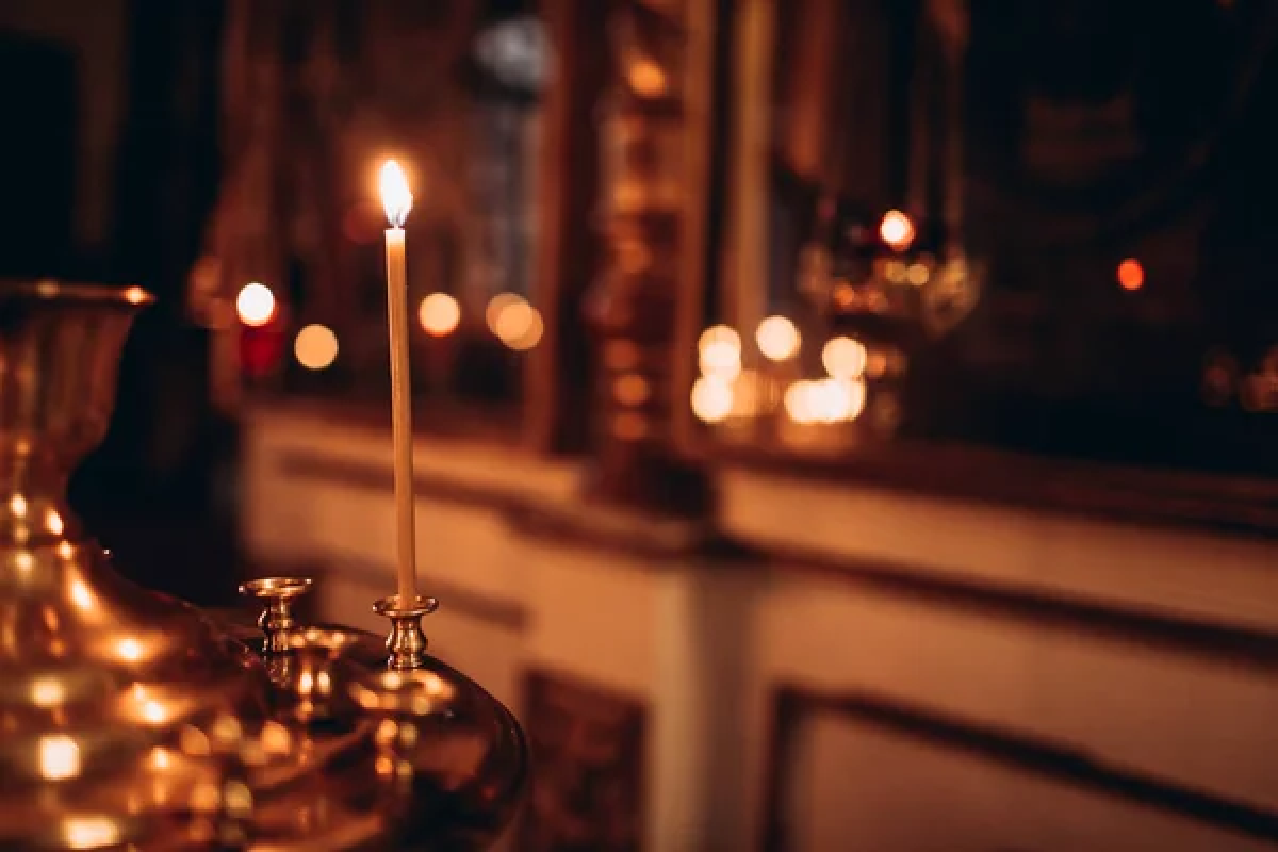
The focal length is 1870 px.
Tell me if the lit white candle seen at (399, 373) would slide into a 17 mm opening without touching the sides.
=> Yes.
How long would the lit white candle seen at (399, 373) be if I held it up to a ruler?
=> 180 mm.
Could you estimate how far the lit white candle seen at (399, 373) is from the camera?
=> 759 mm.
